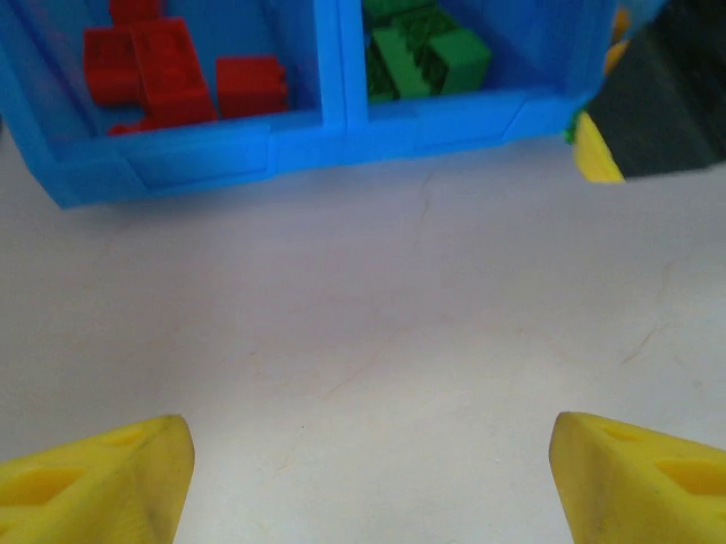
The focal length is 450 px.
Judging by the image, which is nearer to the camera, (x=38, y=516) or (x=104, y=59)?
(x=38, y=516)

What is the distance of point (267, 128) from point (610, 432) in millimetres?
205

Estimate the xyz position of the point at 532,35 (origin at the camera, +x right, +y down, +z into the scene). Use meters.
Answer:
(0.110, -0.153, 0.287)

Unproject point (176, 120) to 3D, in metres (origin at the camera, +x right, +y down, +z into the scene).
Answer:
(-0.107, -0.086, 0.252)

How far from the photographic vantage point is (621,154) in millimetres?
184

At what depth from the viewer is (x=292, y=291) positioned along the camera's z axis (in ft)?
0.824

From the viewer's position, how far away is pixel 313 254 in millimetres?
264

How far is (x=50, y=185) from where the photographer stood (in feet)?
0.692

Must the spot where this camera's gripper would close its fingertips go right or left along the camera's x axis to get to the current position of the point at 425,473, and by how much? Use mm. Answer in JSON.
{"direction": "right", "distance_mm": 29}

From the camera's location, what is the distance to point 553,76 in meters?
0.277

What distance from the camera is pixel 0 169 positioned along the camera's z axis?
26.3cm

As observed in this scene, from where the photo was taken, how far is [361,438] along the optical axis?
0.220 m

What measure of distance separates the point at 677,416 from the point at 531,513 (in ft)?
0.346

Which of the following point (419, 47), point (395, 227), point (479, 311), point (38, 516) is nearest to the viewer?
point (38, 516)

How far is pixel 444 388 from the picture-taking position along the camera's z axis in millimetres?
236

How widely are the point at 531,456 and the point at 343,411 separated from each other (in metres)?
0.098

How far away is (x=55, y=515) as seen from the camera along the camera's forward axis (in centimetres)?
5.8

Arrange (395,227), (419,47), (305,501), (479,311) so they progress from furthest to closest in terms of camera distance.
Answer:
(419,47)
(395,227)
(479,311)
(305,501)

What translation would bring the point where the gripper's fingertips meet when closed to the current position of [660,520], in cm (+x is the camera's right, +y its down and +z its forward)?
(3.9, -0.1, -3.3)

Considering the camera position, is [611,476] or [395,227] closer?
[611,476]

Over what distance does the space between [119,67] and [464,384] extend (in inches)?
11.16

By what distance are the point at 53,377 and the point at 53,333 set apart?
0.076ft

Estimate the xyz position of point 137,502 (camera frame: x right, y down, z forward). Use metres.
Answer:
(-0.038, 0.039, 0.074)

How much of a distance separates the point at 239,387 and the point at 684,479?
0.192 meters

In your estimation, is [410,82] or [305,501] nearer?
[305,501]

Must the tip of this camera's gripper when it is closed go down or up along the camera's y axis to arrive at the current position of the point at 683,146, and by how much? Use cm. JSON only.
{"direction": "up", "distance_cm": 8.1}

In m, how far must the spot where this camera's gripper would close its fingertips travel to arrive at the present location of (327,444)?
0.134
